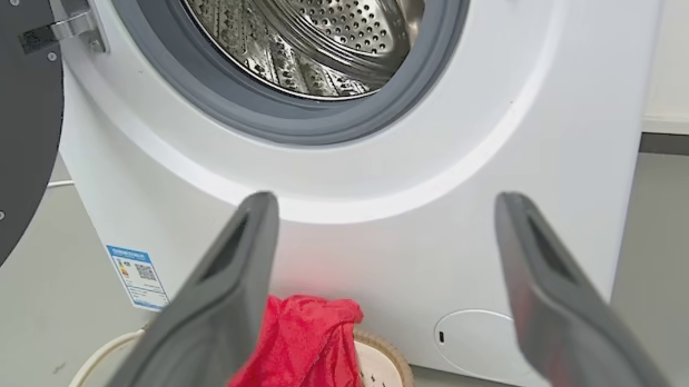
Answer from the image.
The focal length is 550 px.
**Question:** Give the depth of the spot at pixel column 452, row 184 relative to the camera. Report lengths in centimeters. Format: JSON
**Answer:** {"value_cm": 48.0}

**Question:** how far away is the spot at pixel column 33, row 228 from the camera in this shot
Report lengths in centimeters. Format: JSON
**Answer:** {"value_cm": 107.3}

**Question:** What's the distance to the spot at pixel column 616, row 340 from the camera position in centimeters? Format: JSON
**Answer:** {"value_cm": 7.7}

**Question:** Give me the range from the camera to the spot at pixel column 334, row 141. Report lengths in centimeters. Format: JSON
**Answer:** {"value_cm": 51.9}

**Question:** how much further is the spot at pixel column 478, row 18 than the spot at pixel column 156, row 357 from the cam
Report lengths in centimeters. Format: JSON
**Answer:** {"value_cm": 33.2}

**Question:** The spot at pixel column 69, row 259 is how far from the spot at pixel column 478, row 18 in centimeters? Format: JSON
**Answer:** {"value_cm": 84.7}

**Question:** distance camera the spot at pixel column 69, row 259
Report lengths in centimeters. Format: JSON
**Answer:** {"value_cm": 97.7}

**Question:** Can you measure the spot at pixel column 334, row 141 to the spot at pixel column 33, row 228 in centimeters? Format: JSON
**Answer:** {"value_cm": 80.8}

